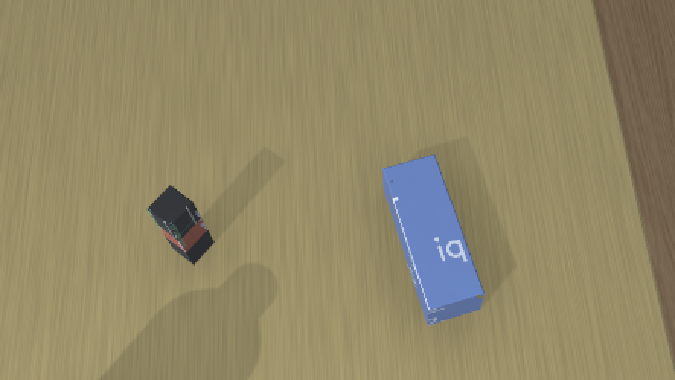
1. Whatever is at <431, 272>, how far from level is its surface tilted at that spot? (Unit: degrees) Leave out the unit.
0
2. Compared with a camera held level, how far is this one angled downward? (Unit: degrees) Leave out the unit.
66
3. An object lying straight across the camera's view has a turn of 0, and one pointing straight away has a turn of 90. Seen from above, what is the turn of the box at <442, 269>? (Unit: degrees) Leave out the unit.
75
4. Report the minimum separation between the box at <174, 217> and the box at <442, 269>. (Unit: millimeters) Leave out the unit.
112
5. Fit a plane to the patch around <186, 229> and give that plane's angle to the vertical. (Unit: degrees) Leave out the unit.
0
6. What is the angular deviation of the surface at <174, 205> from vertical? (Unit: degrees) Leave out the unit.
89
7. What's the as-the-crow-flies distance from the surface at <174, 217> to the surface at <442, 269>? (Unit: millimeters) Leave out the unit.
155
